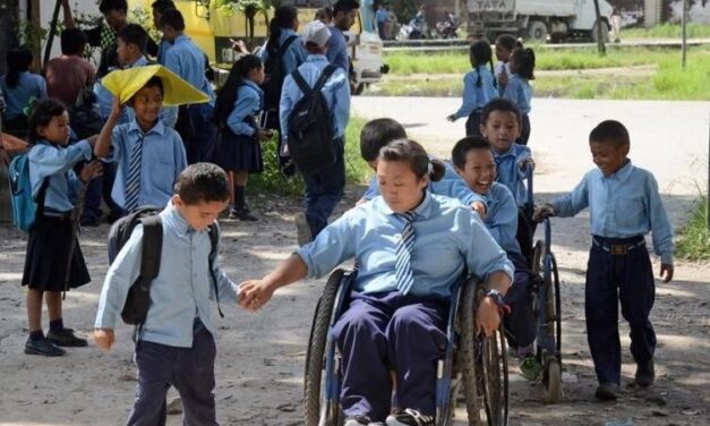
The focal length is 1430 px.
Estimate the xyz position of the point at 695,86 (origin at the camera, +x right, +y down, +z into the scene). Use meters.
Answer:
(5.54, -2.05, 23.28)

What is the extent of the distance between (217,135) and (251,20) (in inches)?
126

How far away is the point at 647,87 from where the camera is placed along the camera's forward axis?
24594 mm

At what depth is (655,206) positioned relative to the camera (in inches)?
256

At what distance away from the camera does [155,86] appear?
6.39 m

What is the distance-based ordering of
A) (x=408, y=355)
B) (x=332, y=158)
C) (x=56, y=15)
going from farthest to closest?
(x=56, y=15), (x=332, y=158), (x=408, y=355)

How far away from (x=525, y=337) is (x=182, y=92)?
6.17ft

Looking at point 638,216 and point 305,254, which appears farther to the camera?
point 638,216

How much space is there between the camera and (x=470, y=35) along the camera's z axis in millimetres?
42625

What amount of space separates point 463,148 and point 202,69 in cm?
501

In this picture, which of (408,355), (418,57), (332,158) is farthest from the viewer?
(418,57)

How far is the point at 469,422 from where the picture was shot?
16.3ft

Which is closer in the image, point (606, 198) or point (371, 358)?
point (371, 358)

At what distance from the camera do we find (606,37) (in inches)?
1604

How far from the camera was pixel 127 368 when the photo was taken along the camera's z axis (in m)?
6.93

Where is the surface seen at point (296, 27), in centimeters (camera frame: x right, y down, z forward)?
(-50, -157, 1218)

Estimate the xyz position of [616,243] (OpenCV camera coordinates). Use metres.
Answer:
(1.20, 0.14, 6.56)

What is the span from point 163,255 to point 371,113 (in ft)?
50.2

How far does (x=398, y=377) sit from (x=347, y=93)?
16.2 feet

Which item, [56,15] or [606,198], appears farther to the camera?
[56,15]

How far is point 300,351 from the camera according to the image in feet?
24.0

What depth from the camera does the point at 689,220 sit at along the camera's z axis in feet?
36.1

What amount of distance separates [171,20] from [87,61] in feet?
4.54
